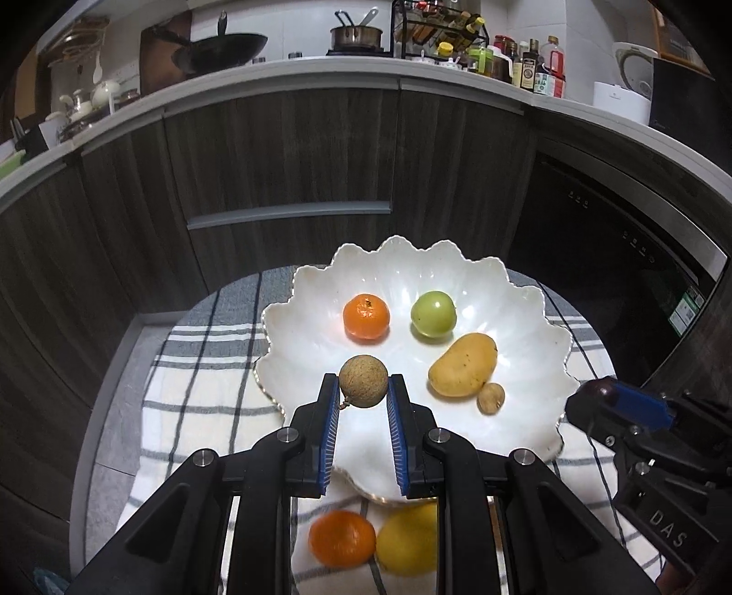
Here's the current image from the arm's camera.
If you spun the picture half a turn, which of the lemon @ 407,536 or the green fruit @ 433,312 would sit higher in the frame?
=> the lemon
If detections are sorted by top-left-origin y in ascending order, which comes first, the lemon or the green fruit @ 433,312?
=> the green fruit
